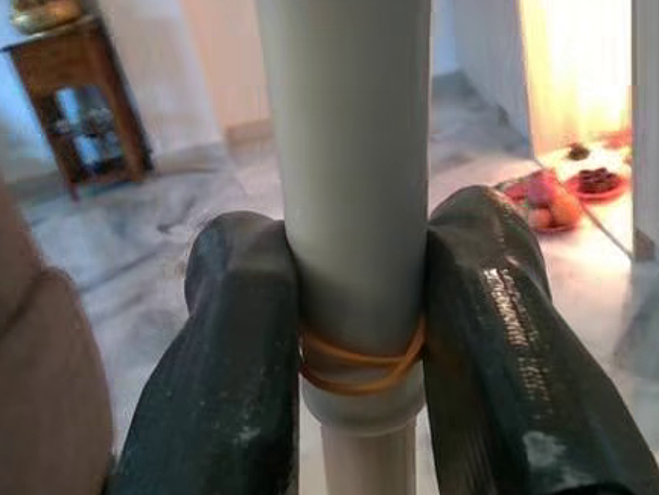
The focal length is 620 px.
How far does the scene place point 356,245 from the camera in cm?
8.2

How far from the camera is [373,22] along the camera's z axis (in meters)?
0.066

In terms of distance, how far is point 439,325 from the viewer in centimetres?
8.2

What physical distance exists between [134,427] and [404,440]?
60 mm

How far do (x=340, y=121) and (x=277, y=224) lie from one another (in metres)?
0.028

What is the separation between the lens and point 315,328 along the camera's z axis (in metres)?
0.091

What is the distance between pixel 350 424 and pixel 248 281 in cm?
3.8

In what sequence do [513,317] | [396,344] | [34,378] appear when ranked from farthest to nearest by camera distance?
1. [34,378]
2. [396,344]
3. [513,317]

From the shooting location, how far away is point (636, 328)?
4.265ft

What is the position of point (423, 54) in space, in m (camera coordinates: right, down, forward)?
(0.011, -0.023, 0.073)

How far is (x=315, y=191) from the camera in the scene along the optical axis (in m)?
0.079

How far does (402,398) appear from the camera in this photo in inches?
3.89

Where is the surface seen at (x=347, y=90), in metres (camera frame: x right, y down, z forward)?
(0.002, -0.018, 0.070)

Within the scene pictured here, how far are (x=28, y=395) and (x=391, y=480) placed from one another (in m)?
0.907

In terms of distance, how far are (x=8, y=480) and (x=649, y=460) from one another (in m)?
0.944

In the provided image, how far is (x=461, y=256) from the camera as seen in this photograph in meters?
0.083

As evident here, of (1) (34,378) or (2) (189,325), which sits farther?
(1) (34,378)

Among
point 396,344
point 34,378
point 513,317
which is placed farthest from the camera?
point 34,378

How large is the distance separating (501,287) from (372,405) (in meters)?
0.033

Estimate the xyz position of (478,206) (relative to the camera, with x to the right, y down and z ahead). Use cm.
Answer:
(2.4, -0.7, 10.2)

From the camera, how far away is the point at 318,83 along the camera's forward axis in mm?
70

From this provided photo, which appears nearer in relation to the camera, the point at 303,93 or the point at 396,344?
the point at 303,93

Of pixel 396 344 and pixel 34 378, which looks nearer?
pixel 396 344
